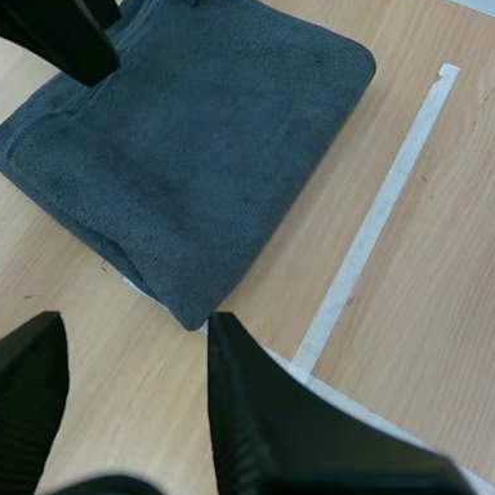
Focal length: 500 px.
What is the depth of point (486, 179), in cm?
31.9
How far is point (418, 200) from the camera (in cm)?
31.6
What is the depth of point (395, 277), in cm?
29.8
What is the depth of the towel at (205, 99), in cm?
34.1
